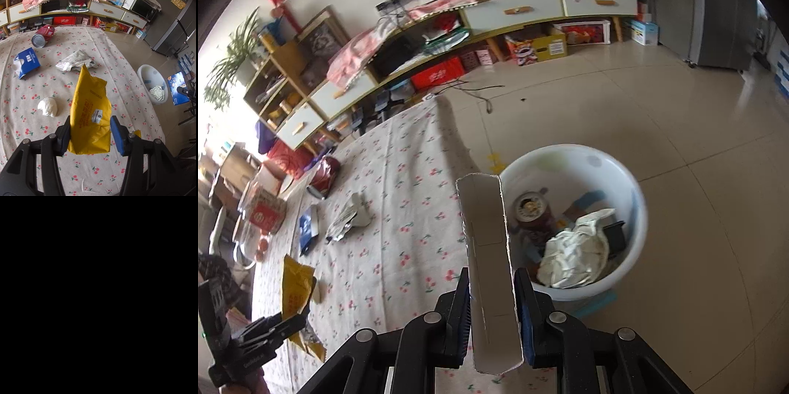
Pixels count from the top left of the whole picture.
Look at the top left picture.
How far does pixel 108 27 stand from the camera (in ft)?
3.120

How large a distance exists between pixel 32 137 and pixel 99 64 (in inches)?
9.76

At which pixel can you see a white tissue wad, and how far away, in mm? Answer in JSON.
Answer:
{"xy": [48, 108], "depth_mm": 150}

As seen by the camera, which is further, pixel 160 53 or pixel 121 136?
pixel 160 53

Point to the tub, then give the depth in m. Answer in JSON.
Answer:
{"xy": [143, 73], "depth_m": 0.413}

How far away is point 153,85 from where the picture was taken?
0.432m

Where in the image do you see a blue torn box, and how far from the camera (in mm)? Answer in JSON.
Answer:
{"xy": [27, 62], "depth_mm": 165}

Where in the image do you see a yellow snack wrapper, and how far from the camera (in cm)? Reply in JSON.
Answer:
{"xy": [90, 108], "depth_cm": 12.1}

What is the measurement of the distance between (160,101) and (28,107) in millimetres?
421

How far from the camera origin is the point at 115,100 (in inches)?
8.70

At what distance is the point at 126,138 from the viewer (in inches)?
3.00

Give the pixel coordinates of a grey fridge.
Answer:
[175,30]

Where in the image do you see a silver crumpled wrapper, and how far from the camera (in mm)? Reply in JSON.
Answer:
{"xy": [76, 61], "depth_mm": 202}

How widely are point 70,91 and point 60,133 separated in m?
0.129

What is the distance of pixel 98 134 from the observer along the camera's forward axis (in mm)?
119

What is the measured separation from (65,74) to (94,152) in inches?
7.11

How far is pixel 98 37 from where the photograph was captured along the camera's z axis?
1.025 ft

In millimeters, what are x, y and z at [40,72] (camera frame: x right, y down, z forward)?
(-141, -62, 189)

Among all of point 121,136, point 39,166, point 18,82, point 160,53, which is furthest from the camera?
point 160,53

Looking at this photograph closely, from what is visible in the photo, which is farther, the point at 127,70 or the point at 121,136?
the point at 127,70

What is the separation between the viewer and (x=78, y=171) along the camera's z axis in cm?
13.5

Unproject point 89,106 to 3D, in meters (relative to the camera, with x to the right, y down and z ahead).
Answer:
(-0.011, 0.011, 0.118)

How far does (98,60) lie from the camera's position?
25.9 cm
